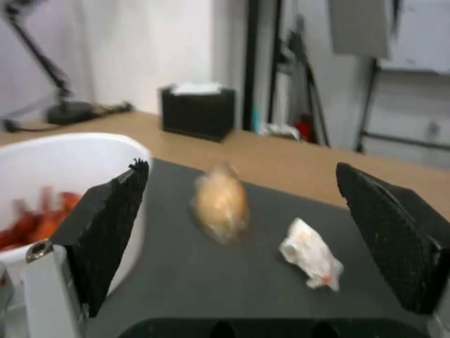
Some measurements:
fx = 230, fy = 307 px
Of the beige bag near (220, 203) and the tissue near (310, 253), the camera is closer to the tissue.
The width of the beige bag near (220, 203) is 8.3 cm.
